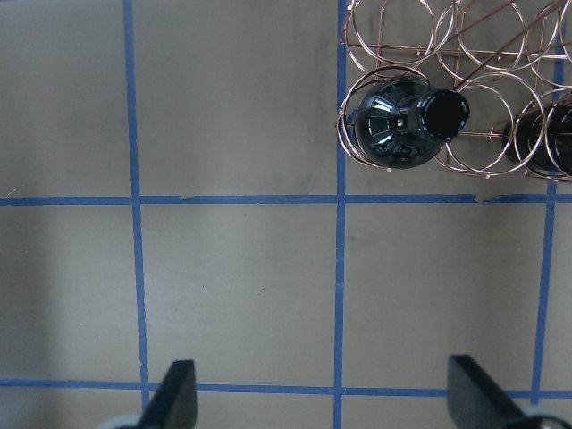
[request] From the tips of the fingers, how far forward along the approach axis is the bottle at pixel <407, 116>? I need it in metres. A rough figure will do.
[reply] 0.11m
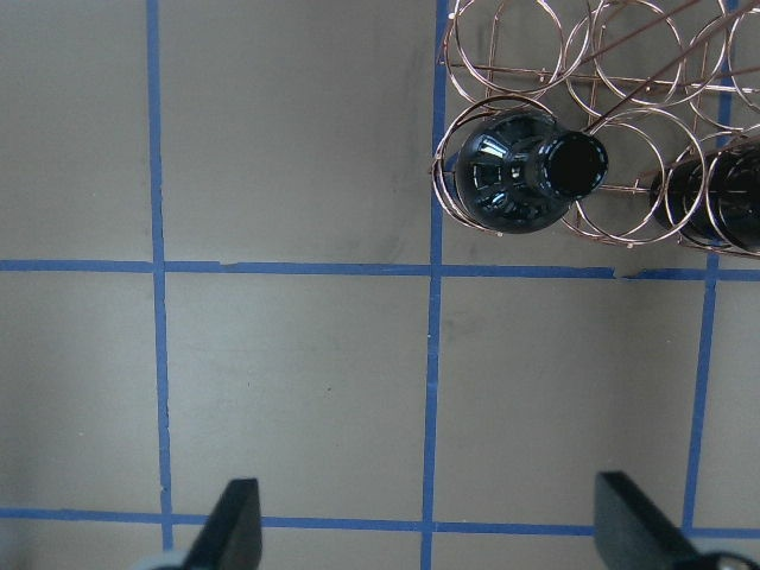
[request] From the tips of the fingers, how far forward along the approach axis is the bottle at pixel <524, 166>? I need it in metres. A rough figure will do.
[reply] 0.12m
